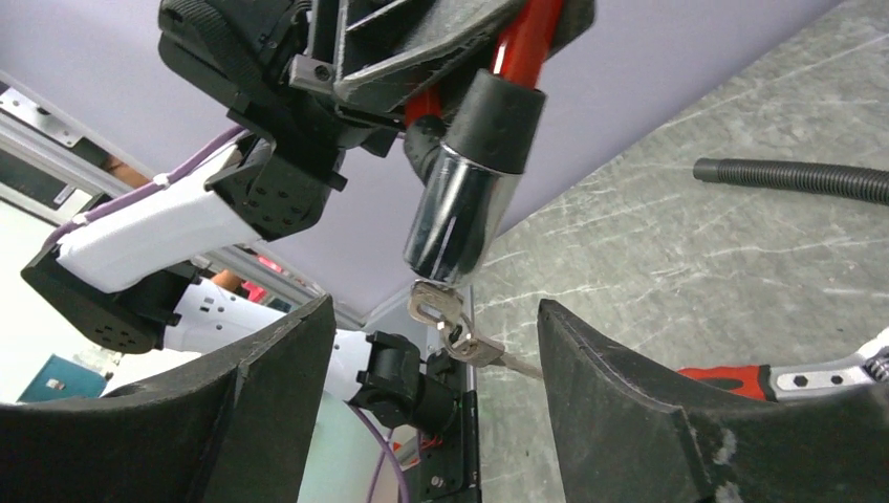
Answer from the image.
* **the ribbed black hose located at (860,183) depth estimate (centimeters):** 36.3
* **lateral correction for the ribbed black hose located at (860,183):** right
